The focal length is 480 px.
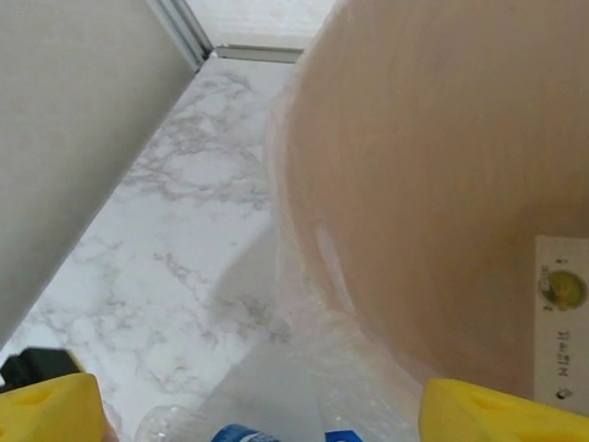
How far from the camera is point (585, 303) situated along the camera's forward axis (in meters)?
0.326

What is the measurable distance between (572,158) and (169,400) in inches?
16.02

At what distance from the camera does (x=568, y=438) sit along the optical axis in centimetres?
7.3

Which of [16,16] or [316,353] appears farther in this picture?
[16,16]

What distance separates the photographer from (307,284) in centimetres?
14.2

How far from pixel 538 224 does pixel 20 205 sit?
0.617m

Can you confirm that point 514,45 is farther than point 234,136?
No

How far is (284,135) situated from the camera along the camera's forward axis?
177 mm

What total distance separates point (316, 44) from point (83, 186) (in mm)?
609

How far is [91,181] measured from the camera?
2.355ft

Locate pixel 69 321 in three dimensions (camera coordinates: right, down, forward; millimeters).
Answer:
(-280, 125, 578)

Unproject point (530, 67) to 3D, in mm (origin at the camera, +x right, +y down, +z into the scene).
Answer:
(131, -85, 276)

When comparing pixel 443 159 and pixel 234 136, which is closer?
pixel 443 159

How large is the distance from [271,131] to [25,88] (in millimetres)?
564

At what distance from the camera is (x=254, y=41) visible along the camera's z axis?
0.742 meters

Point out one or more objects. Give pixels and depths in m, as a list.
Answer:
- bin [453,163]: 0.311 m

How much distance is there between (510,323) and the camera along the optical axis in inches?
14.96

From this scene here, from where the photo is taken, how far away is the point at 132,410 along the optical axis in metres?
0.483
